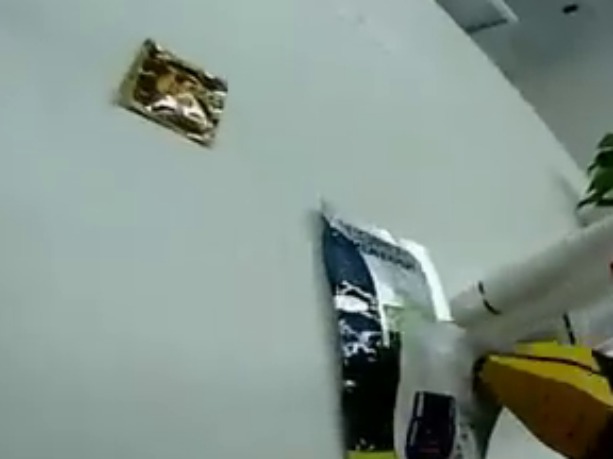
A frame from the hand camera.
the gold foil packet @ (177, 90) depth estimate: 25.5cm
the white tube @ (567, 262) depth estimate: 26.1cm
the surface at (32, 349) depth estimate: 13.7cm
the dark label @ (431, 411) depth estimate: 12.8cm
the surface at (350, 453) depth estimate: 19.8cm
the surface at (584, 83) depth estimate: 252.9cm
